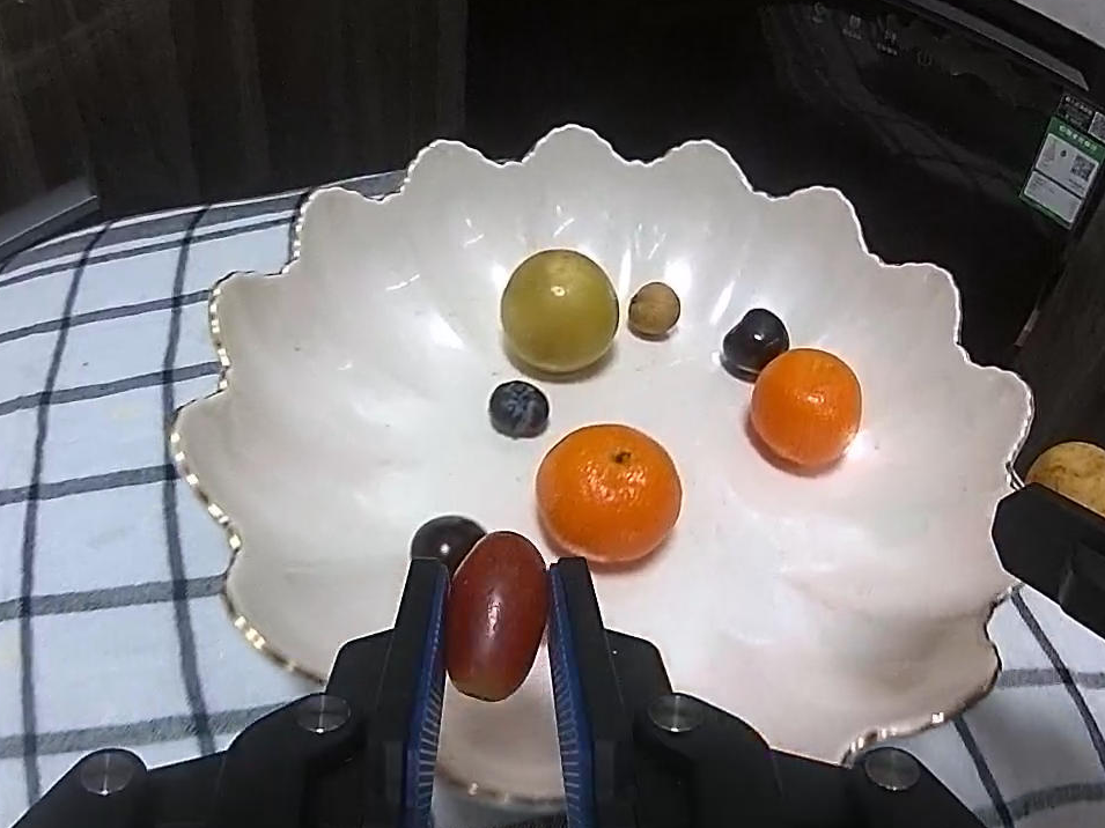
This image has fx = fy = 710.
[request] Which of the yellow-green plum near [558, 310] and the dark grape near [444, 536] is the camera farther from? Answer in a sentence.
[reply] Of the yellow-green plum near [558, 310] and the dark grape near [444, 536], the camera is farther from the yellow-green plum.
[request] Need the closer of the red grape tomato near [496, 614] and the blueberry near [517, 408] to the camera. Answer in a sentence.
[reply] In the depth comparison of the red grape tomato near [496, 614] and the blueberry near [517, 408], the closer one is the red grape tomato.
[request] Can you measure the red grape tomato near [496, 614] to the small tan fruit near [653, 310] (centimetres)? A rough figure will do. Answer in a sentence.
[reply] The real-world distance between the red grape tomato near [496, 614] and the small tan fruit near [653, 310] is approximately 21 centimetres.
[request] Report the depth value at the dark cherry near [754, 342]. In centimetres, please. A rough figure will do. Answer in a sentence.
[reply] From where the picture was taken, the dark cherry near [754, 342] is about 28 centimetres away.
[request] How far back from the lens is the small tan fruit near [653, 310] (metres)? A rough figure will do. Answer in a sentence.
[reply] The camera sees the small tan fruit near [653, 310] at a depth of 0.30 metres.
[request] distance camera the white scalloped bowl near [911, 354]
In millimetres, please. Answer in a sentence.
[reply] From the viewpoint of this photo, the white scalloped bowl near [911, 354] is 257 millimetres away.
